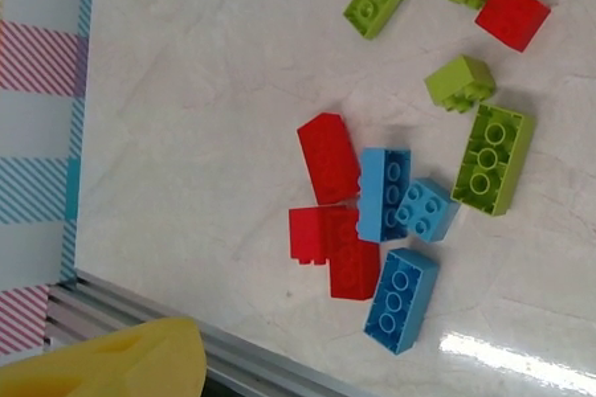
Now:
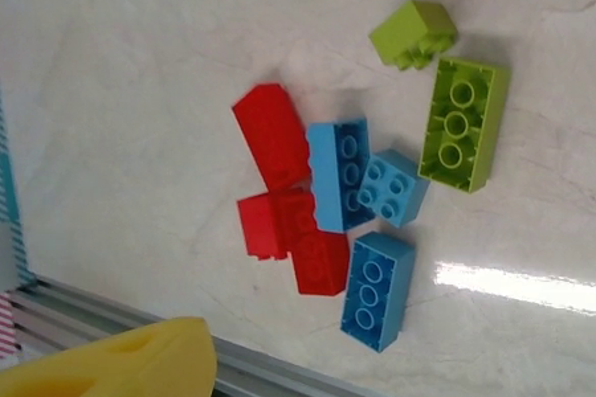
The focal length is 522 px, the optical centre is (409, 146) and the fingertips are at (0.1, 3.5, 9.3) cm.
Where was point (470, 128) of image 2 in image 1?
[499, 162]
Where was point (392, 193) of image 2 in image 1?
[427, 212]
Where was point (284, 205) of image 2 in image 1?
[329, 218]
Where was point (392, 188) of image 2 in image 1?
[427, 208]
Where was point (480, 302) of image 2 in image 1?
[490, 318]
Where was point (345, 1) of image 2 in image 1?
[405, 54]
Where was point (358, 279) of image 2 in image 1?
[386, 287]
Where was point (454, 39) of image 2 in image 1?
[493, 91]
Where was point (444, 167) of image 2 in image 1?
[473, 193]
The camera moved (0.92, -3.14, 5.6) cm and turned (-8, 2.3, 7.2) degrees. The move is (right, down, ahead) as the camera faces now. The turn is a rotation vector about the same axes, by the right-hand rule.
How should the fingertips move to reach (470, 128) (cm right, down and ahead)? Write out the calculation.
Same point in image 1: (499, 162)
Lens distortion: small
Without the rotation = (499, 162) rotated by (8, -2.3, -7.2) degrees = (475, 79)
Shift in y = 79 − 128 = -49 px
Pixels from centre = 79 − 146 = -67 px
Depth = (focal length × move down − pixels from centre × move ahead) ÷ shift = (522 × (-3.14) − (-67) × 5.6) ÷ (-49) = (-1639.08 − (-375.2)) ÷ (-49) = -1263.88 ÷ (-49) = 25.8 cm
Right of the camera = (x − centre x) × depth ÷ focal length = (470 − 409) × 25.8 ÷ 522 = 3.0 cm
Down from the camera = (y − centre y) × depth ÷ focal length = (128 − 146) × 25.8 ÷ 522 = -0.9 cm
From the fingertips = (right, down, depth) − fingertips = (3.0, -0.9, 25.8) − (0.1, 3.5, 9.3) = (2.9, -4.4, 16.5) cm
Between the fingers? no
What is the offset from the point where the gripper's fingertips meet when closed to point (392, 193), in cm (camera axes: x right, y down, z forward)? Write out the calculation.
Same point in image 1: (427, 212)
Lens distortion: small
Without the rotation = (427, 212) rotated by (8, -2.3, -7.2) degrees = (410, 137)
Shift in y = 137 − 193 = -56 px
Pixels from centre = 137 − 146 = -9 px
Depth = (focal length × move down − pixels from centre × move ahead) ÷ shift = (522 × (-3.14) − (-9) × 5.6) ÷ (-56) = (-1639.08 − (-50.4)) ÷ (-56) = -1588.68 ÷ (-56) = 28.4 cm
Right of the camera = (x − centre x) × depth ÷ focal length = (392 − 409) × 28.4 ÷ 522 = -0.9 cm
Down from the camera = (y − centre y) × depth ÷ focal length = (193 − 146) × 28.4 ÷ 522 = 2.6 cm
From the fingertips = (right, down, depth) − fingertips = (-0.9, 2.6, 28.4) − (0.1, 3.5, 9.3) = (-1.0, -0.9, 19.1) cm
Between the fingers? no
